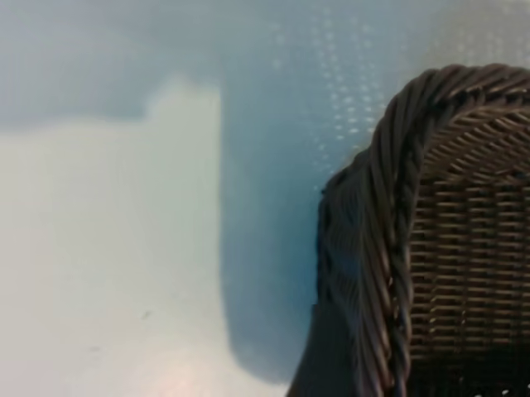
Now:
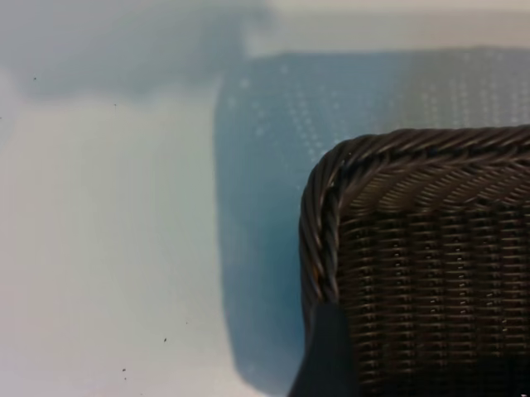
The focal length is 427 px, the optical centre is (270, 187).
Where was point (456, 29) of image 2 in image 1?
out of view
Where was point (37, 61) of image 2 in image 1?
out of view
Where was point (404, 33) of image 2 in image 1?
out of view
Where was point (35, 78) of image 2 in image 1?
out of view
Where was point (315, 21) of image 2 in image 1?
out of view
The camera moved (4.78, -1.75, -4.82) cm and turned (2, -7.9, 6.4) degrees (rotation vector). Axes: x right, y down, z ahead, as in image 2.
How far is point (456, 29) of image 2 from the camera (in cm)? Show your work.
In image 1: out of view, so can't triangulate
Estimated depth ≈ 22.9 cm
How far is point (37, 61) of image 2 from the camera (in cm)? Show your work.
In image 1: out of view, so can't triangulate
Estimated depth ≈ 17.3 cm
